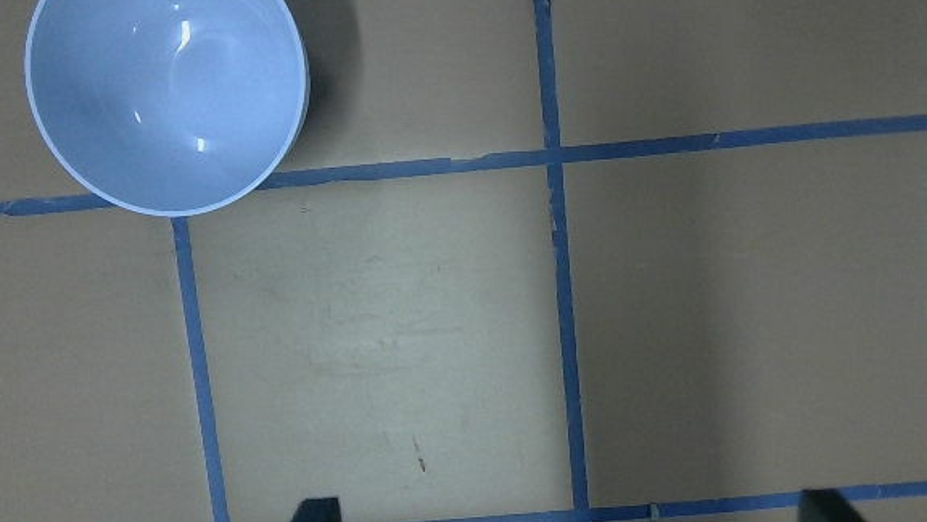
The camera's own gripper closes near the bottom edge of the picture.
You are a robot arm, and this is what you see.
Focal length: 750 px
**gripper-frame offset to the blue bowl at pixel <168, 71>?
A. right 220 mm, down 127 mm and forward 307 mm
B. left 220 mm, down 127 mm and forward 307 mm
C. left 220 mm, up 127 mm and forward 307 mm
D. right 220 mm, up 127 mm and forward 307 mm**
C. left 220 mm, up 127 mm and forward 307 mm

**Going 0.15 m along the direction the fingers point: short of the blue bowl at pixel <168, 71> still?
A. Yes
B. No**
A. Yes

